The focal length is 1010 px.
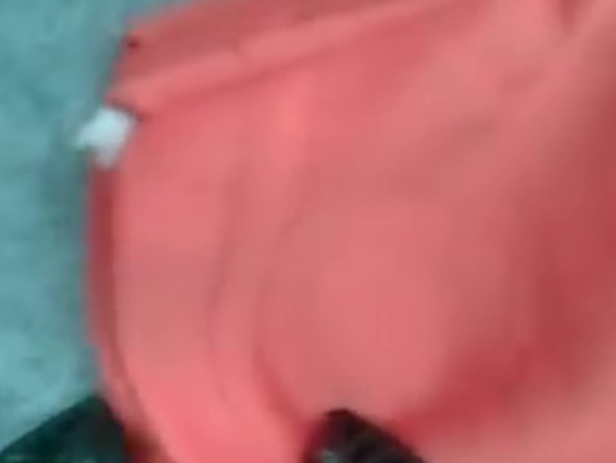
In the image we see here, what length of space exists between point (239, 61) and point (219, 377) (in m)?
0.035

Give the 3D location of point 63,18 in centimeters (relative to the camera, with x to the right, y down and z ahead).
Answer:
(-2.3, -2.0, 9.6)

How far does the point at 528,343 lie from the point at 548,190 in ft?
0.057

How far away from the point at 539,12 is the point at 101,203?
47mm

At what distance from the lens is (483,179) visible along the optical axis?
0.109 meters

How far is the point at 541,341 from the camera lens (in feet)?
0.378

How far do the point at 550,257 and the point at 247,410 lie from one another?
37 mm

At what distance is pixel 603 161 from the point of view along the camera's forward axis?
0.109 metres

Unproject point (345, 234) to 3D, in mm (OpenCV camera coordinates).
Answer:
(4, 0, 109)

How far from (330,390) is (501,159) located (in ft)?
0.104

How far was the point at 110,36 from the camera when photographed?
0.097 meters

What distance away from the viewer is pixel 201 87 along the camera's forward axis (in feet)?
0.323

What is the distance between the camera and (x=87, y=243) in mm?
105

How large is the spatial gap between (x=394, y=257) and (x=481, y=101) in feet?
0.061

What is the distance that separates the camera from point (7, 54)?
9.6 cm

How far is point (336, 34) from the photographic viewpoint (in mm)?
98

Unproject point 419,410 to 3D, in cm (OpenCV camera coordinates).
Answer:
(1.3, 2.1, 11.8)

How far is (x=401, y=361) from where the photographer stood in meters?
0.116
